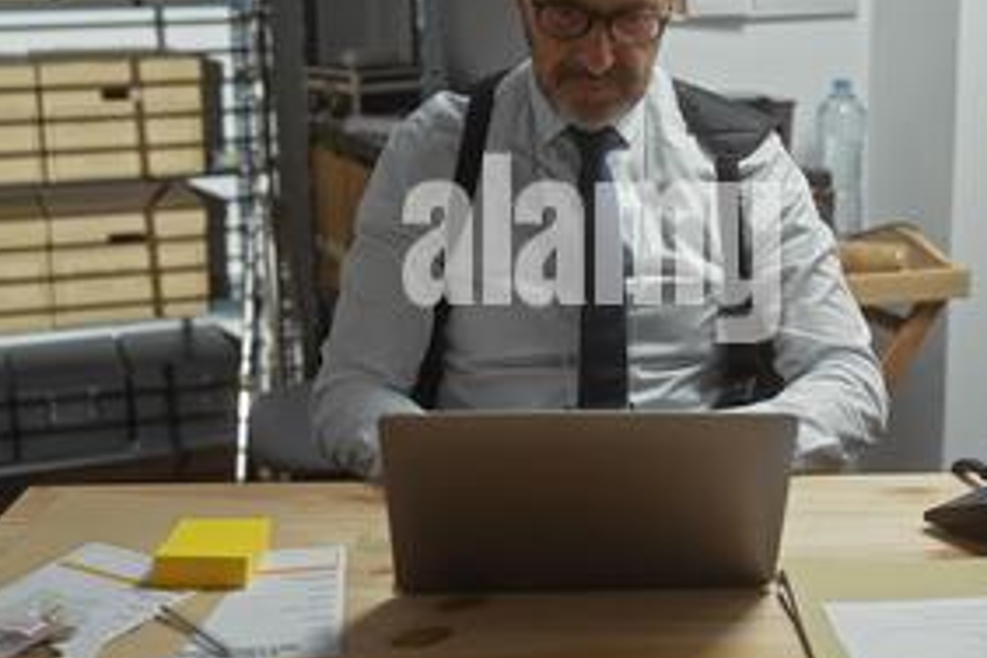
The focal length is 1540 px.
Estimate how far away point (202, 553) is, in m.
1.271
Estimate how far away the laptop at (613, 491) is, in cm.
117.3
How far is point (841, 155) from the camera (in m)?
2.988
